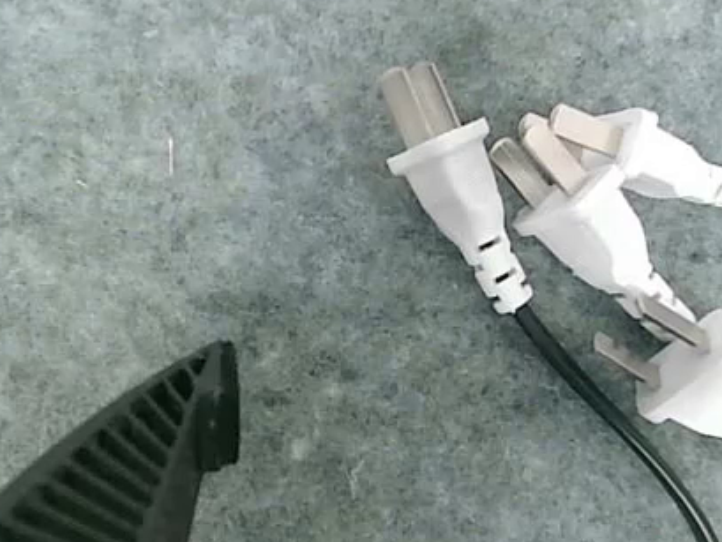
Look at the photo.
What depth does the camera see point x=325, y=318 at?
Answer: about 0.164 m
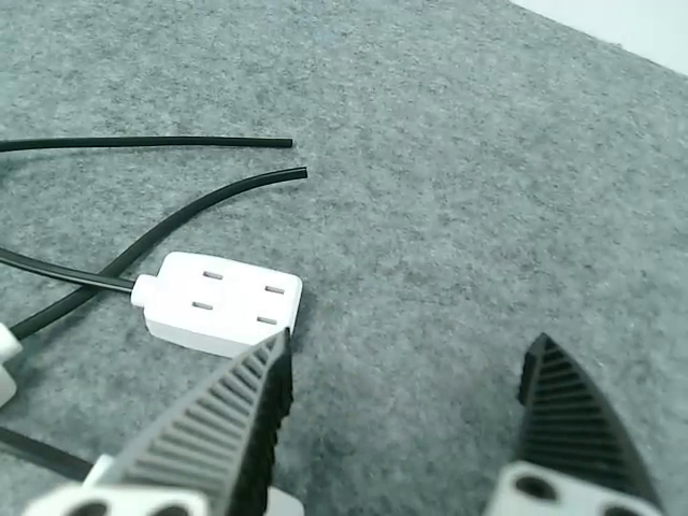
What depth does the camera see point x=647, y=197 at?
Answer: about 0.269 m
